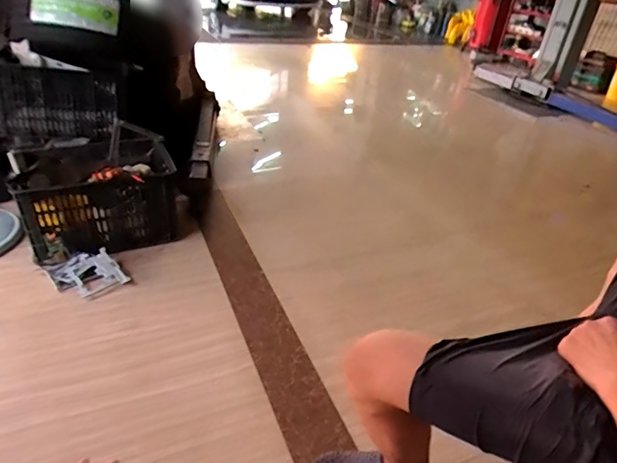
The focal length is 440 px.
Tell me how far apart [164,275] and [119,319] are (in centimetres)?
21.9

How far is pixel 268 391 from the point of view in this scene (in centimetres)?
114.3

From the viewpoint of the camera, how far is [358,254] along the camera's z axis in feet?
5.763

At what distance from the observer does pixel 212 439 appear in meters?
1.021

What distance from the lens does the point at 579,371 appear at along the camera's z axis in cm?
55.6

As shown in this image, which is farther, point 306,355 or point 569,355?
point 306,355

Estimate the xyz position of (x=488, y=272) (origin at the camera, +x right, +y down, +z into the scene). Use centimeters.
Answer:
(72.2, 16.6, 175.8)

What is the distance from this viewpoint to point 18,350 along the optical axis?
3.801 ft

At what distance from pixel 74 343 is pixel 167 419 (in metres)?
0.371

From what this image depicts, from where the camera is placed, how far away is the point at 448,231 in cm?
206.8

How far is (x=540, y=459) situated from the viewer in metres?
0.533

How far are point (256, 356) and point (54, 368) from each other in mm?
524

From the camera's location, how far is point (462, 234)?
2.064m

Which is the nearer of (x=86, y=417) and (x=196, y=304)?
(x=86, y=417)

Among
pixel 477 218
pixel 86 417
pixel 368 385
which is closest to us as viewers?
pixel 368 385

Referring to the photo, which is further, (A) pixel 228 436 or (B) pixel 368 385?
(A) pixel 228 436

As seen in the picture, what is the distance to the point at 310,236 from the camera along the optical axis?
1905 millimetres

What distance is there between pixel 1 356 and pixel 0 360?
0.015m

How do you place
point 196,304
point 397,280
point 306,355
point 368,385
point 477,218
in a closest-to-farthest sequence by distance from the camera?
point 368,385 → point 306,355 → point 196,304 → point 397,280 → point 477,218

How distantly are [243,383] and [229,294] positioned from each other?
1.145ft

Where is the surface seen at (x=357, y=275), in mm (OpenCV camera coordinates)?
(180, 162, 1606)

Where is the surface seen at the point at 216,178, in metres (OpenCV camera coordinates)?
(-0.451, -0.257, 2.141)

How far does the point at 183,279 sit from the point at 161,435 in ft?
1.769
